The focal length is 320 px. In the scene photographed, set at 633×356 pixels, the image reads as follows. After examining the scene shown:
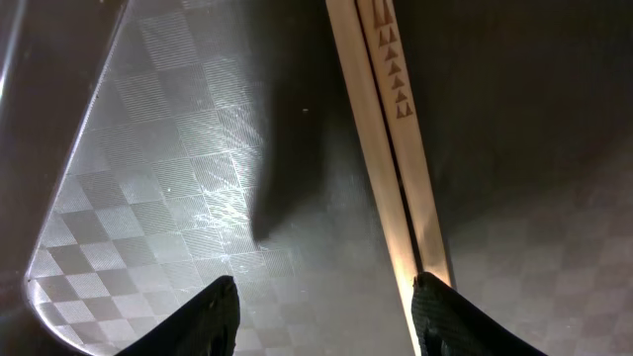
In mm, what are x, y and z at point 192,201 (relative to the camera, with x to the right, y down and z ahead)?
(-41, 7, 103)

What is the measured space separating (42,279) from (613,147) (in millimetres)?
196

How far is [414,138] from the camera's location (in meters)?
0.088

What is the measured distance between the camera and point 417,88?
85mm

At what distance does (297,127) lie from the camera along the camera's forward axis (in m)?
0.091

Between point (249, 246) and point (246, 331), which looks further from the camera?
point (246, 331)

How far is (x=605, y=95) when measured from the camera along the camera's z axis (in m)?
0.084

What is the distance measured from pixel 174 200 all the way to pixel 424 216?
0.260ft

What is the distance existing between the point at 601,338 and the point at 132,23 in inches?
7.65

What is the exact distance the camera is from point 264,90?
0.283 ft

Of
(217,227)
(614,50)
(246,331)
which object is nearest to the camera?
(614,50)

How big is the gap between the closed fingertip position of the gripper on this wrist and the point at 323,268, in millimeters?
19

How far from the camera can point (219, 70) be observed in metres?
0.084

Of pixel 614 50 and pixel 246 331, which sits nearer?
pixel 614 50

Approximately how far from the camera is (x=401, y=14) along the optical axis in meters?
0.077

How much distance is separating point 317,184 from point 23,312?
129 millimetres

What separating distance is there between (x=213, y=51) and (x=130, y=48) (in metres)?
0.022

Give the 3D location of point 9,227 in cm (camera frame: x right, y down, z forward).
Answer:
(-10.0, 1.6, 10.2)

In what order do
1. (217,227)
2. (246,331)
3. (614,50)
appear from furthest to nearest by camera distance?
1. (246,331)
2. (217,227)
3. (614,50)

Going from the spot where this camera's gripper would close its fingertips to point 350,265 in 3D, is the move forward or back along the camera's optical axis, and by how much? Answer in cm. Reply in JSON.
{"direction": "forward", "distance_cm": 1.8}

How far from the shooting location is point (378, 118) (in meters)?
0.086

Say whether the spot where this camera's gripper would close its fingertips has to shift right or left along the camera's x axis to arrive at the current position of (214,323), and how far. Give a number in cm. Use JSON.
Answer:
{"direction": "left", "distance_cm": 2.5}

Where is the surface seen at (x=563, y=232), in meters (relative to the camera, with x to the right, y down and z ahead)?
(0.080, 0.018, 0.104)

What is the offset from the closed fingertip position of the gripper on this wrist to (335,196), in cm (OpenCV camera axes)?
(0.6, -2.8, 0.5)

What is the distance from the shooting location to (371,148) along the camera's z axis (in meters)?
0.090

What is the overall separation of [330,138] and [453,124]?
0.034 meters
